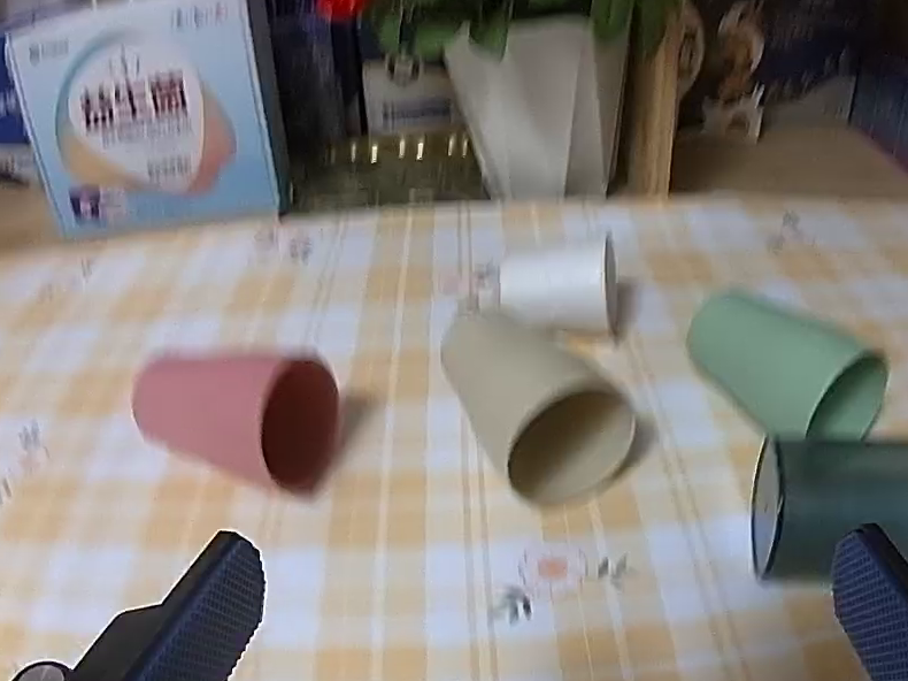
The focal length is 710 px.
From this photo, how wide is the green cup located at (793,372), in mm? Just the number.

65

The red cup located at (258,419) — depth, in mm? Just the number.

302

